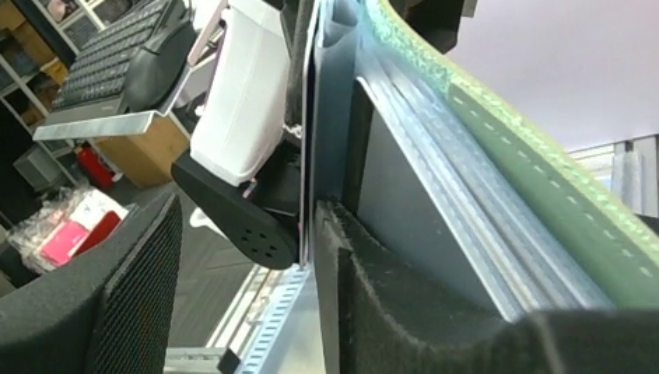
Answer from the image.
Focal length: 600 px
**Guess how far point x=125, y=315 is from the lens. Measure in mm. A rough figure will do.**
91 millimeters

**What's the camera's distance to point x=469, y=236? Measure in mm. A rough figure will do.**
90 millimeters

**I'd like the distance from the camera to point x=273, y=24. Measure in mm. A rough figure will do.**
348 millimeters

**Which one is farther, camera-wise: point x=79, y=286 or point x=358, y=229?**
point x=358, y=229

